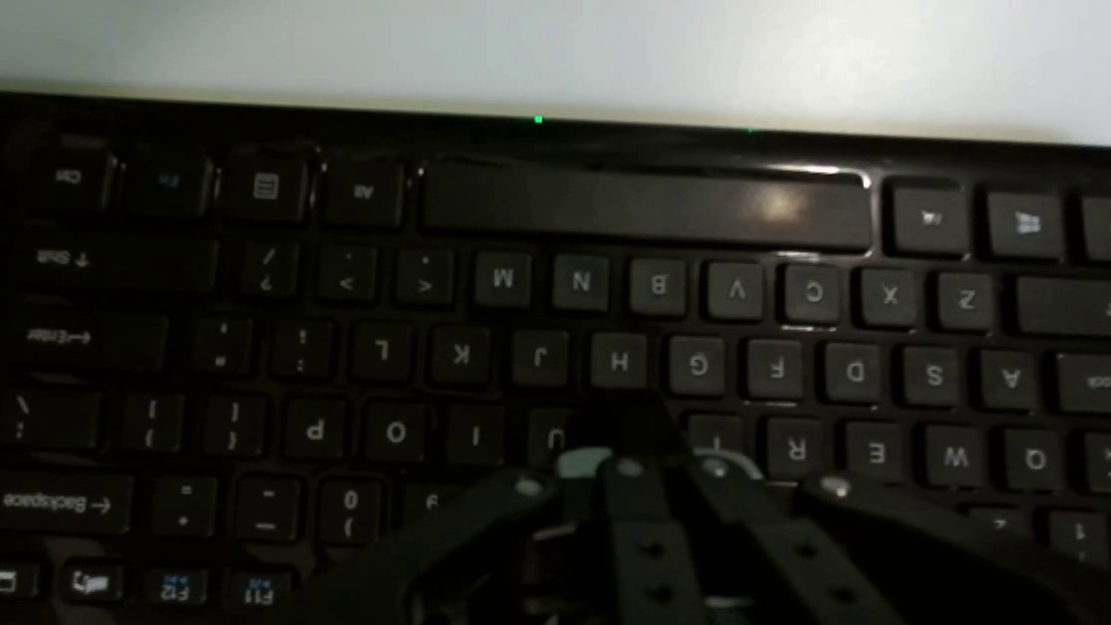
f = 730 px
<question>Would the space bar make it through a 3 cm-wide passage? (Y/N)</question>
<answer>Y</answer>
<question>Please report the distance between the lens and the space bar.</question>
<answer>Approximately 17.9 cm.</answer>
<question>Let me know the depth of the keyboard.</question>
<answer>17.4 cm from the camera.</answer>
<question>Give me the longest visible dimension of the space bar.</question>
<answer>It measures roughly 10.9 cm.</answer>
